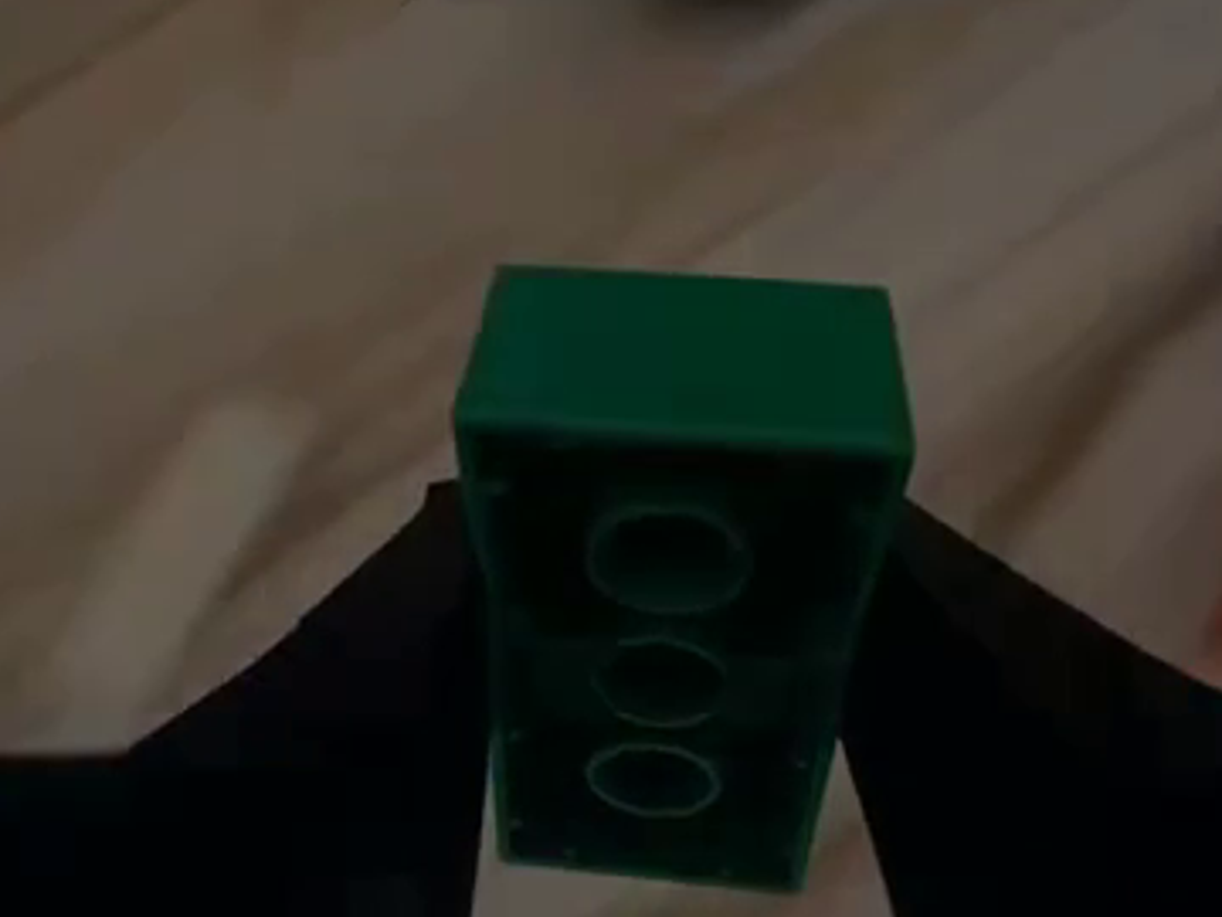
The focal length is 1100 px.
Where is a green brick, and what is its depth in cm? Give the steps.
Location: (680, 399)
Edges: (483, 565), (866, 591)
Apparent size = √((866 − 483)² + (591 − 565)²) = 384 px
Actual size ≈ 2.9 cm
Distance from the camera = focal length × actual size / apparent size = 1100 × 2.9 / 384 = 8.3 cm
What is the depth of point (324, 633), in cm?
7.3
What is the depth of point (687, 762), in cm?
10.0
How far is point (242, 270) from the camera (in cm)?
24.4
